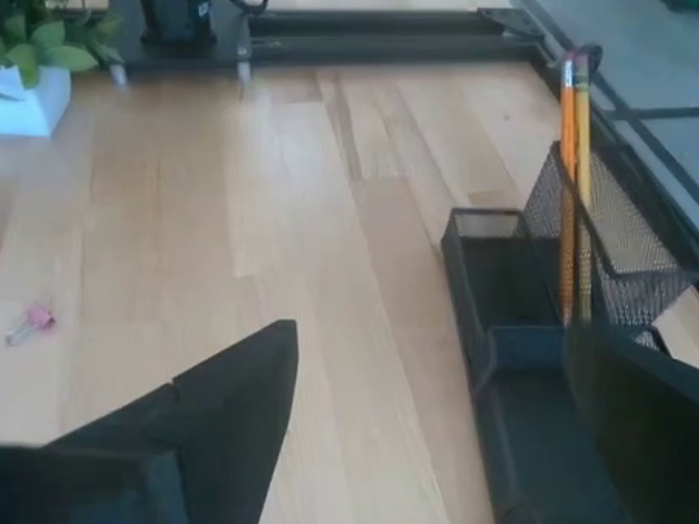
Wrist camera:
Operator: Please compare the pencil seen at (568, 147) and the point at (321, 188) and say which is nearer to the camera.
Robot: the pencil seen at (568, 147)
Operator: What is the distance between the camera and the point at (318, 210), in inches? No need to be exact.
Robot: around 15 inches
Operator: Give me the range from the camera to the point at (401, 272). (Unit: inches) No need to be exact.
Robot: around 14 inches
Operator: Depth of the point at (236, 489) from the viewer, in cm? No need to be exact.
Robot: around 8 centimetres
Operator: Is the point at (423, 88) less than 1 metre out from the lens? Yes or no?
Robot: yes
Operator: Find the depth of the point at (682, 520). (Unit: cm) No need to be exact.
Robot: around 7 centimetres
